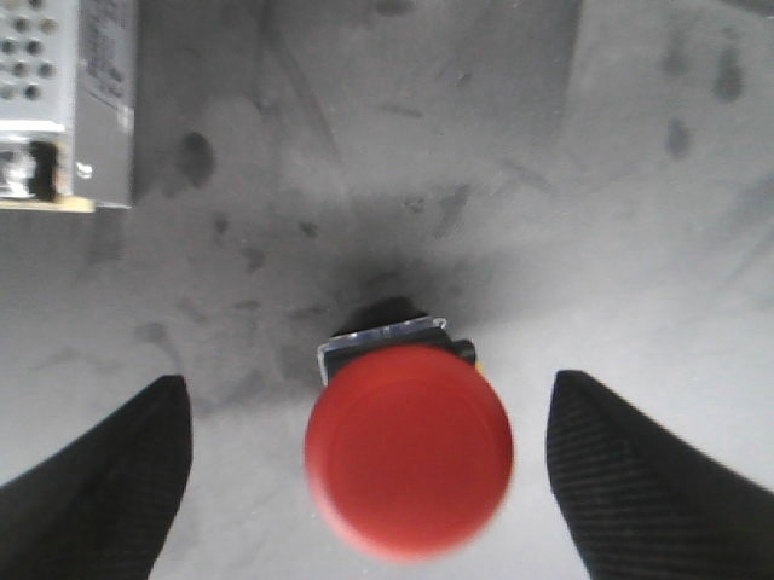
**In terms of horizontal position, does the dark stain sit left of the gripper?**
No.

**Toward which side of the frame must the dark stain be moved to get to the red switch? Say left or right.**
Left.

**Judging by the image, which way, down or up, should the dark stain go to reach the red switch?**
Down.

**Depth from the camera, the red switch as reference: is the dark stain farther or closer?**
Farther.

